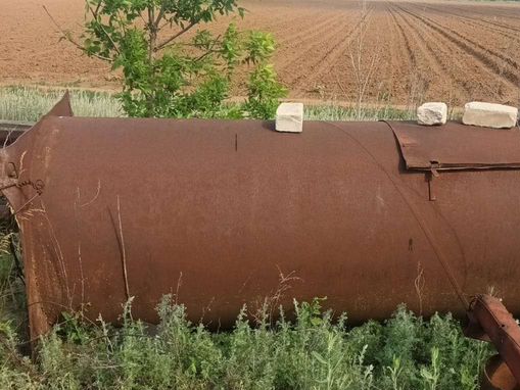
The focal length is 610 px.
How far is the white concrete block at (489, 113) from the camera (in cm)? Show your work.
Edges: (463, 112), (517, 118)
True size ≈ 33.8 cm
Apparent size = √((517 - 463)² + (118 - 112)²) = 54 px
Depth = focal length × true size / apparent size = 610 × 33.8 / 54 = 381.8 cm
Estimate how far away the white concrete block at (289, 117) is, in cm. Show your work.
Edges: (289, 102), (289, 132)
True size ≈ 18.0 cm
Apparent size = 132 - 102 = 30 px
Depth = focal length × true size / apparent size = 610 × 18.0 / 30 = 366.0 cm
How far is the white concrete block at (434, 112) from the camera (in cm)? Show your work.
Edges: (416, 113), (447, 113)
True size ≈ 19.2 cm
Apparent size = 447 - 416 = 31 px
Depth = focal length × true size / apparent size = 610 × 19.2 / 31 = 377.8 cm
